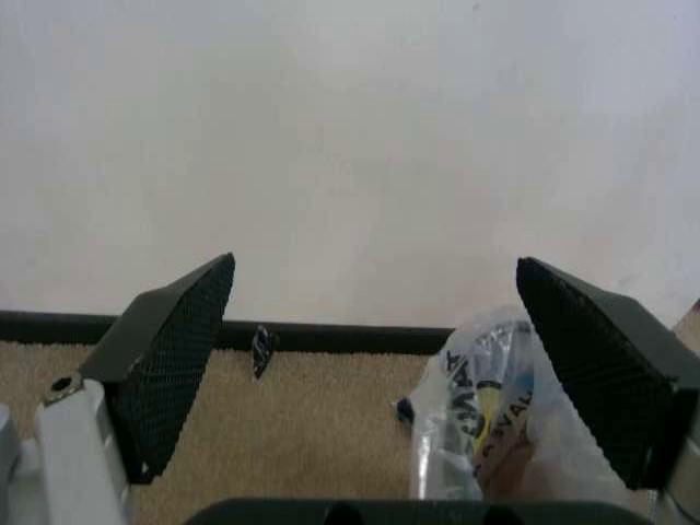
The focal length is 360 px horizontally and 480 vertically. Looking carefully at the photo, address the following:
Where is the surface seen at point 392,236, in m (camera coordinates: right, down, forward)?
(0.063, -0.033, 0.500)

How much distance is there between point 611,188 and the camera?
1.611 ft

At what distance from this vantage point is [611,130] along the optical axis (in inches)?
17.40

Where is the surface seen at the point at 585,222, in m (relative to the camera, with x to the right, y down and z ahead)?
(0.352, -0.051, 0.520)

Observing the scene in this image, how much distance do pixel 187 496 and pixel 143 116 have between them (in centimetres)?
35.5

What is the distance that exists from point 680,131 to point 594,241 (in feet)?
0.468

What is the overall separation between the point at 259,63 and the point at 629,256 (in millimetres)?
600

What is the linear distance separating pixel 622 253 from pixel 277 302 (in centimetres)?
55.1

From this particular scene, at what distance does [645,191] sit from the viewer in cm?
50.0

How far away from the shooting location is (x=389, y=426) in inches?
22.08

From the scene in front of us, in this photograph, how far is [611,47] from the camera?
1.270 feet

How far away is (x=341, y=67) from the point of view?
1.222 feet

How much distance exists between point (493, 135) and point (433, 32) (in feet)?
0.419

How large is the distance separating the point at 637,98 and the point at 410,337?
391 millimetres

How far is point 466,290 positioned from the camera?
574 millimetres

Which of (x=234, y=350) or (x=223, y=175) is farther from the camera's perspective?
(x=234, y=350)

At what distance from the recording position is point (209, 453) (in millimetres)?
493

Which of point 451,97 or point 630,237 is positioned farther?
point 630,237

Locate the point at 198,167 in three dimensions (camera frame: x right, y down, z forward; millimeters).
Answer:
(-175, -89, 417)

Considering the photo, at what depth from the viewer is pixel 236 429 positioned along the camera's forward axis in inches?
20.36

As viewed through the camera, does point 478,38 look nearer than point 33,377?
Yes
